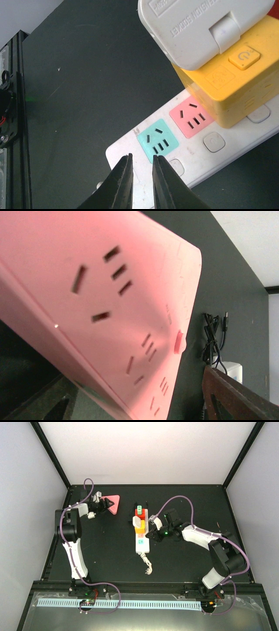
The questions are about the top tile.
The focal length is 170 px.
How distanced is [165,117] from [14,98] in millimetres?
369

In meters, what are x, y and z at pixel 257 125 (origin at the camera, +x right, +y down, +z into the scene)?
(0.095, 0.016, 0.134)

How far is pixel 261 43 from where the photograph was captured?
3.78 inches

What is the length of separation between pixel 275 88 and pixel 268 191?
0.086 meters

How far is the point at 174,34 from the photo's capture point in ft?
0.304

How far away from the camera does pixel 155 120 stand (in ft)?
0.584

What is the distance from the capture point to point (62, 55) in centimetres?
37.4

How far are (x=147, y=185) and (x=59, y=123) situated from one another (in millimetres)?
204

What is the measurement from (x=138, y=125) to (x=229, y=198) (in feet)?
0.350

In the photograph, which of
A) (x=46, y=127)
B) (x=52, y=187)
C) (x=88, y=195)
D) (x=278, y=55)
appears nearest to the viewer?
(x=278, y=55)

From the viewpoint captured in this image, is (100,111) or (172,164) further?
(100,111)

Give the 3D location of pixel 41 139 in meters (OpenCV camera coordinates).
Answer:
(-0.173, 0.061, 0.304)

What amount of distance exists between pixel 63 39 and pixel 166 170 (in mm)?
420

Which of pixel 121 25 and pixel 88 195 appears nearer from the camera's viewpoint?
pixel 88 195

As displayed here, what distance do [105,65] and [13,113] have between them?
0.775 ft

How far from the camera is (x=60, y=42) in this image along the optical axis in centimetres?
40.1

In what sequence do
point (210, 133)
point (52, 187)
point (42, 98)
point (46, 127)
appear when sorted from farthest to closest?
1. point (42, 98)
2. point (46, 127)
3. point (52, 187)
4. point (210, 133)

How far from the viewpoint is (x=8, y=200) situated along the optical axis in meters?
0.283

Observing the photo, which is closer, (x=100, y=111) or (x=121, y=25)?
(x=100, y=111)

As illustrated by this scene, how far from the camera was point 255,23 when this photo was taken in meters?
0.101

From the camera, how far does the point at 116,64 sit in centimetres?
28.2

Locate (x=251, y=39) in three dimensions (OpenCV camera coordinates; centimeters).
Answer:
(6.7, -3.9, 10.0)

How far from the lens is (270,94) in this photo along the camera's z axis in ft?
0.411
